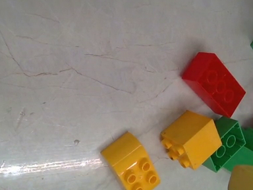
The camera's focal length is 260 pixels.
Query: What distance is the red brick at (213,83) from the robot's fingertips in mm?
Result: 183 mm
